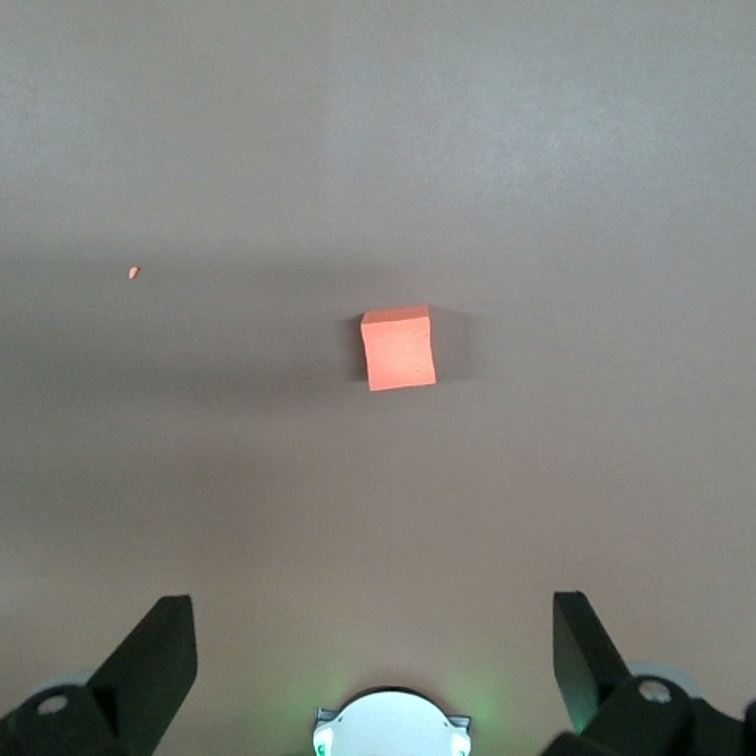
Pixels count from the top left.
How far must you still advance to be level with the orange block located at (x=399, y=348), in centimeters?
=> Approximately 38.4cm.
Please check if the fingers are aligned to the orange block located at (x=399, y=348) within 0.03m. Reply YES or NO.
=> NO.
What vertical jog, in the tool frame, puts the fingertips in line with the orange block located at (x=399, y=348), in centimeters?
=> Up by 4.4cm.
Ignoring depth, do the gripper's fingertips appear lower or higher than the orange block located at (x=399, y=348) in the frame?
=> Lower.
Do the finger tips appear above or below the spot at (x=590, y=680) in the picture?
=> Above.
